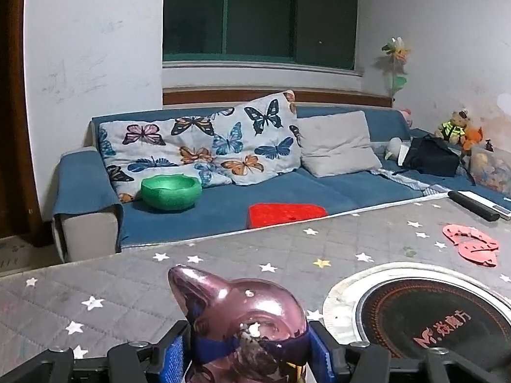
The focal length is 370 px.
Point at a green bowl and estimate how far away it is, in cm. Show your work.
Position in the image: (171, 190)
Edges: (138, 193), (201, 193)
Span in the image = 201 − 138 = 63 px
True span ≈ 26.6 cm
Depth = focal length × true span ÷ span in the image = 370 × 26.6 ÷ 63 = 156.2 cm
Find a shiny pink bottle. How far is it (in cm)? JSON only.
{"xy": [247, 331], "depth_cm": 12.2}
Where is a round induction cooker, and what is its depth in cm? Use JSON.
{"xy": [433, 322], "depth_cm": 38.5}
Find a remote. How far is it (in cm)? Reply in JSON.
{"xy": [477, 204], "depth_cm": 74.5}
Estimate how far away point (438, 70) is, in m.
2.312
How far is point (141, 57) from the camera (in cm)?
171.6
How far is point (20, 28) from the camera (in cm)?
130.7
